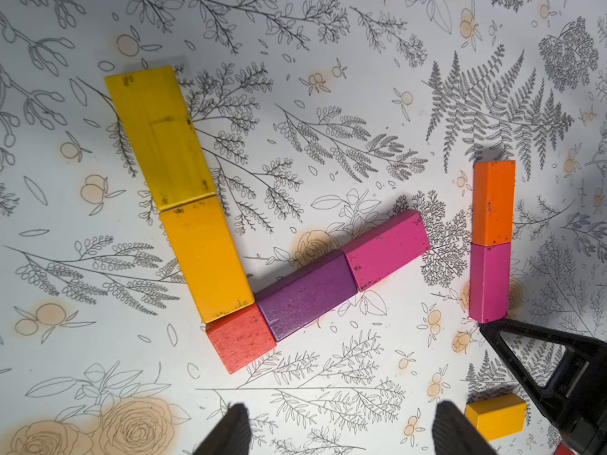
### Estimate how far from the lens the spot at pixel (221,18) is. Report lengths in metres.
I'd say 0.173 m.

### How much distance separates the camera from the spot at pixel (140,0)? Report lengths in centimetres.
16.3 cm, roughly.

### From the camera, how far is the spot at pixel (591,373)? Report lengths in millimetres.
181 mm or so.

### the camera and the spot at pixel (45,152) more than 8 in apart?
Nope.

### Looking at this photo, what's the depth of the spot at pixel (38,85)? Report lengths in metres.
Roughly 0.157 m from the viewpoint.

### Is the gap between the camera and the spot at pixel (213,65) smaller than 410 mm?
Yep.

